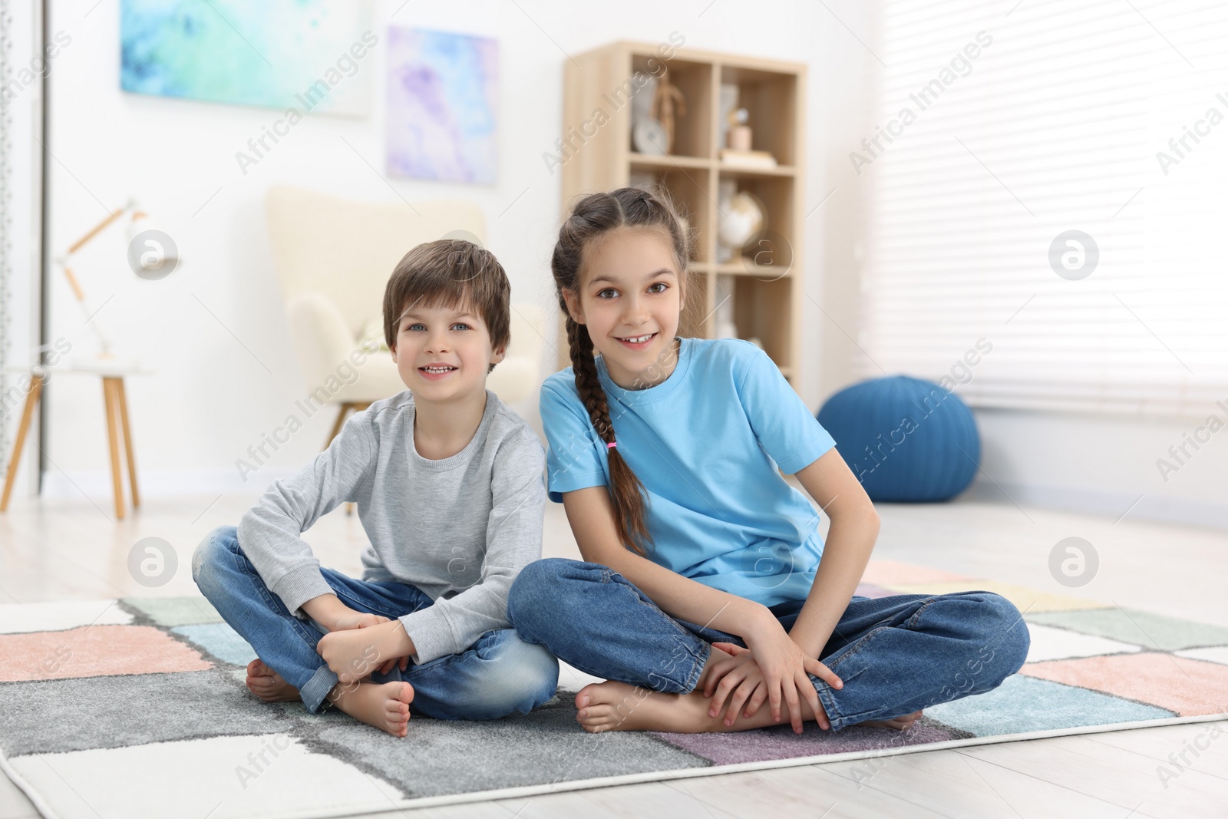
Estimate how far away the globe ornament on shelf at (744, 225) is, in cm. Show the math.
Edges: (737, 192), (737, 259)
True span ≈ 21.7 cm
Span in the image = 259 − 192 = 67 px
Focal length ≈ 1240 px
Distance = focal length × true span ÷ span in the image = 1240 × 21.7 ÷ 67 = 401.6 cm
